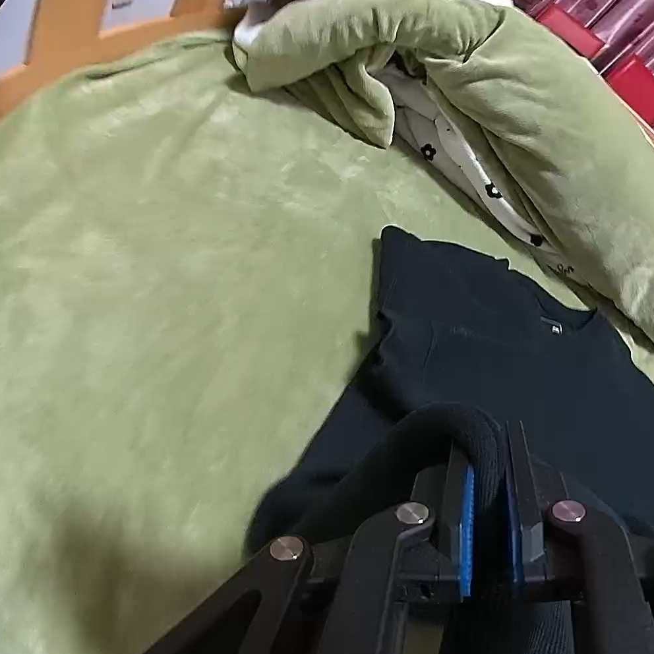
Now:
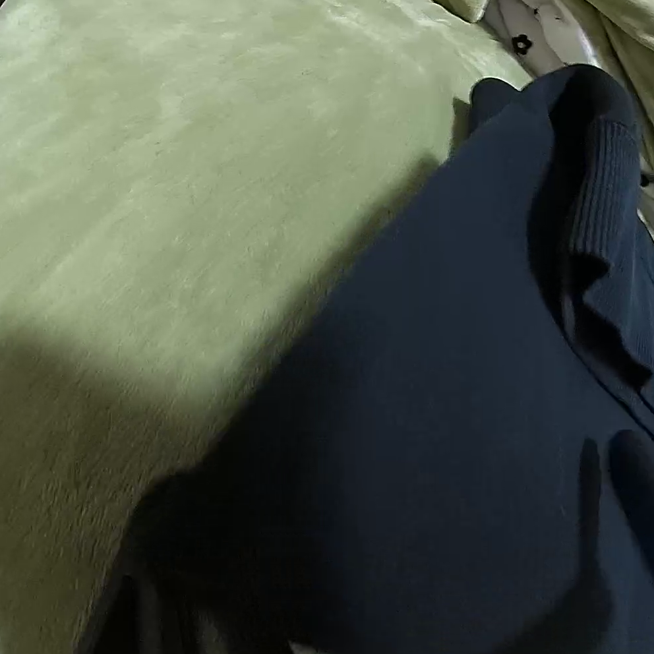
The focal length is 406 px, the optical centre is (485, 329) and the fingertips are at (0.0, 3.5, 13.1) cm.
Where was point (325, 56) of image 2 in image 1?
[287, 251]
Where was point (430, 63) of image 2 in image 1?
[355, 218]
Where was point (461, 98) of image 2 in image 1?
[377, 237]
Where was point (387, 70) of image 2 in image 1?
[326, 244]
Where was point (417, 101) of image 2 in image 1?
[347, 260]
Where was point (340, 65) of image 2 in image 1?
[296, 256]
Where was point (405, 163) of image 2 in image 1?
[342, 327]
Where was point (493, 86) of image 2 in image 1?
[394, 228]
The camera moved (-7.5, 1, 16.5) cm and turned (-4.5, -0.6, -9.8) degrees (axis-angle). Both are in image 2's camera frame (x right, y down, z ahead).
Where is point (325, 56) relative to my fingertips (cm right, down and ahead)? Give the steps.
Same point in image 1: (287, 251)
Lens distortion: too large to triangulate
Depth ≈ 16.1 cm
Right of the camera ≈ -8.2 cm
Down from the camera ≈ -14.0 cm
Offset = (right, down, depth) − fingertips = (-8.2, -14.0, 16.1) − (0.0, 3.5, 13.1) = (-8.2, -17.5, 3.0) cm
If I closed now, would that point be between the fingertips? no
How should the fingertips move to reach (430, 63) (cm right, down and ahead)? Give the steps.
Same point in image 1: (355, 218)
Lens distortion: too large to triangulate
Depth ≈ 23.7 cm
Right of the camera ≈ -3.8 cm
Down from the camera ≈ -18.6 cm
Offset = (right, down, depth) − fingertips = (-3.8, -18.6, 23.7) − (0.0, 3.5, 13.1) = (-3.8, -22.1, 10.6) cm
If I closed now, would that point be between the fingertips? no
